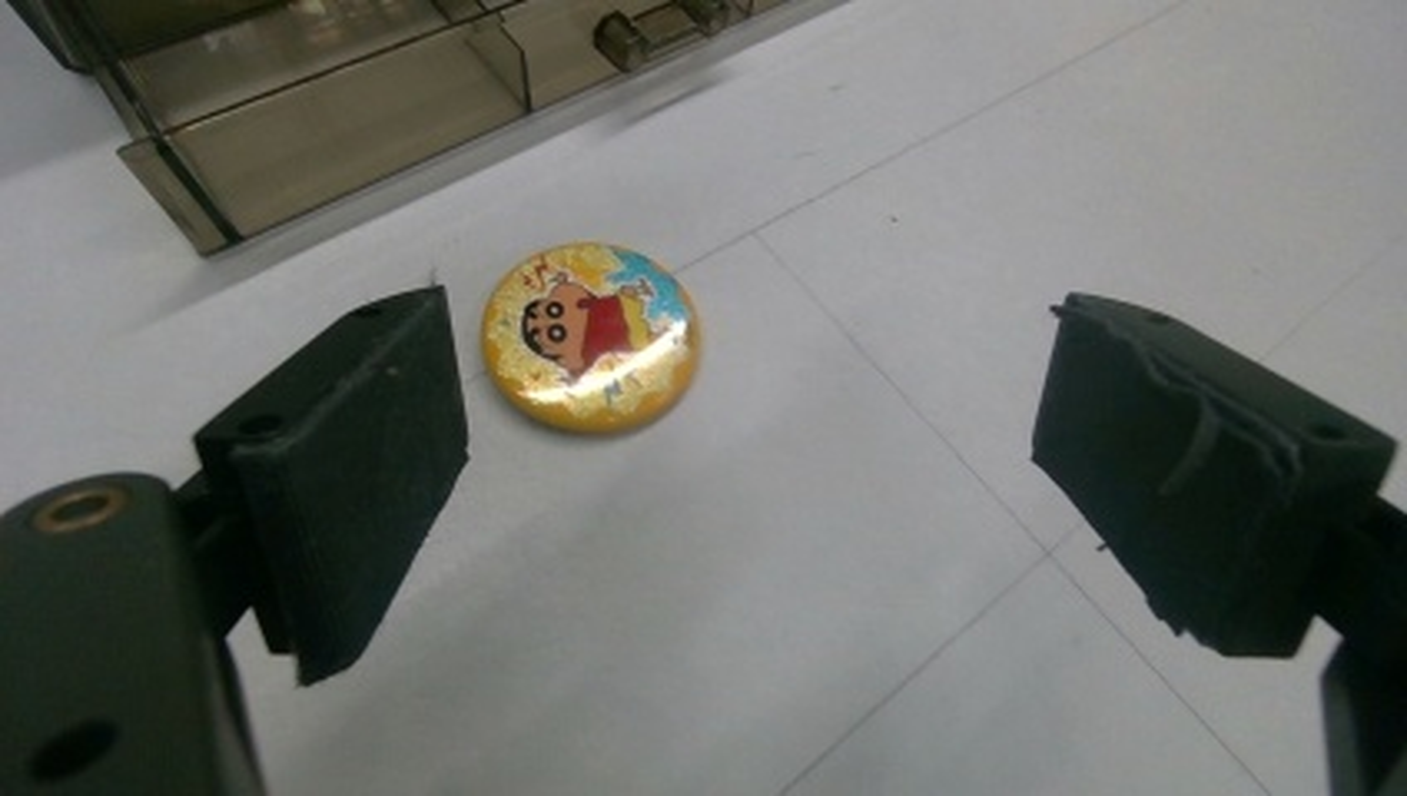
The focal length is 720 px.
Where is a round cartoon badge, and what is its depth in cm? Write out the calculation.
Location: (589, 313)
Opposite edges: (482, 336), (698, 336)
Span in the image = 698 - 482 = 216 px
Real span ≈ 4.3 cm
Depth = focal length × real span / span in the image = 720 × 4.3 / 216 = 14.3 cm
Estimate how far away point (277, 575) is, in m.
0.064
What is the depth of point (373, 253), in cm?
15.4
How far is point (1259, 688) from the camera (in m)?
0.130
